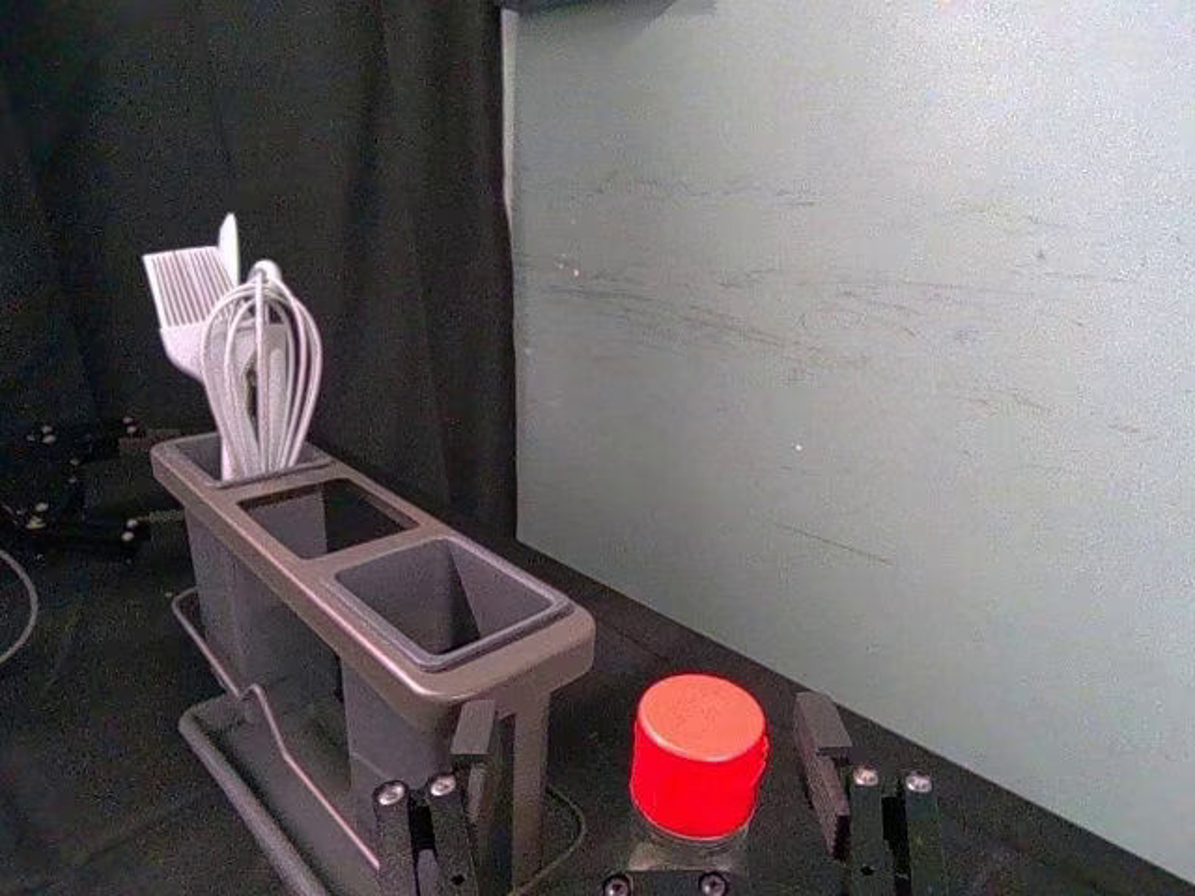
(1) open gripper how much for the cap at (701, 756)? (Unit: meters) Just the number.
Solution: 0.030
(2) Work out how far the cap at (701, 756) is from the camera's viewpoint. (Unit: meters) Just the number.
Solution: 0.153
